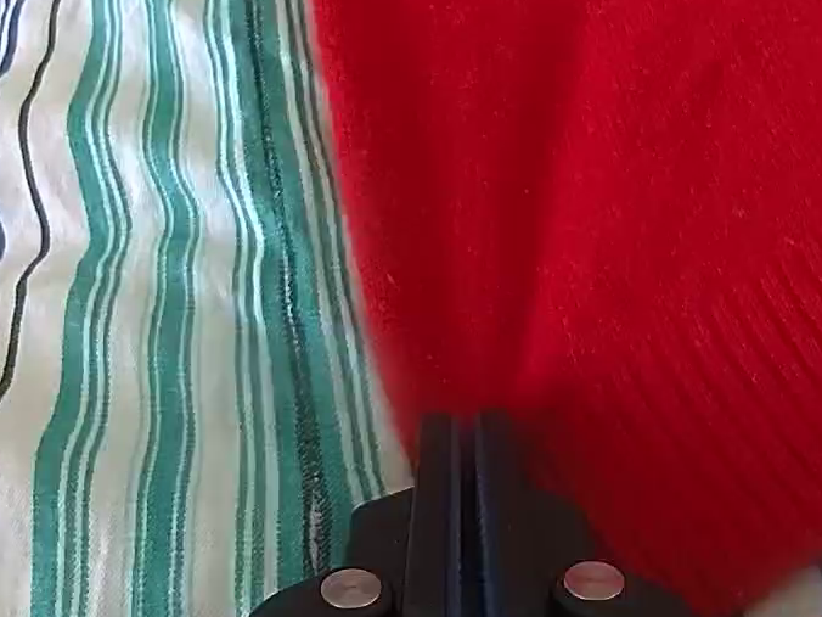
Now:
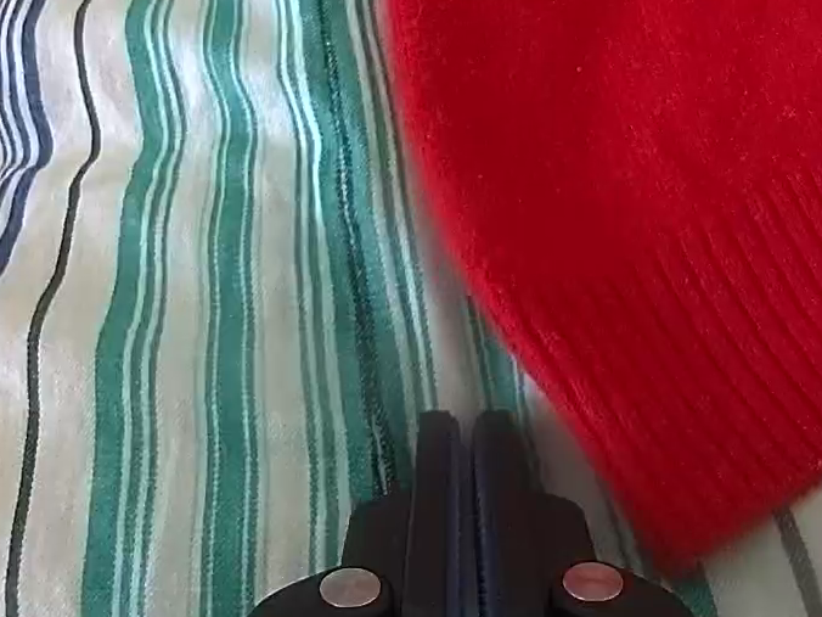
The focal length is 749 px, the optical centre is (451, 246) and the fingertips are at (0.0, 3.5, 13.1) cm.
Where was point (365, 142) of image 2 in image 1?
[308, 244]
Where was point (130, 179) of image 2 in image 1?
[74, 279]
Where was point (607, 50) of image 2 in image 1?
[548, 161]
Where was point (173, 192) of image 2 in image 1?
[115, 293]
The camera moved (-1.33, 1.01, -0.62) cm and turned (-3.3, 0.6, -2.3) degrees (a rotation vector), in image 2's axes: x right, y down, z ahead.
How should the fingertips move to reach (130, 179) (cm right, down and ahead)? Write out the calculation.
Same point in image 1: (74, 279)
Lens distortion: too large to triangulate
Estimated depth ≈ 14.4 cm
Right of the camera ≈ -6.6 cm
Down from the camera ≈ -1.4 cm
From the fingertips = (right, down, depth) − fingertips = (-6.6, -1.4, 14.4) − (0.0, 3.5, 13.1) = (-6.6, -4.9, 1.3) cm
Is that point where the fingertips would close? no
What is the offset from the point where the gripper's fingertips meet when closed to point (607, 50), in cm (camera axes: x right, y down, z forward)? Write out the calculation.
Same point in image 1: (548, 161)
Lens distortion: too large to triangulate
Estimated depth ≈ 14.2 cm
Right of the camera ≈ 3.1 cm
Down from the camera ≈ -3.9 cm
From the fingertips = (right, down, depth) − fingertips = (3.1, -3.9, 14.2) − (0.0, 3.5, 13.1) = (3.1, -7.4, 1.1) cm
Is that point where the fingertips would close? no
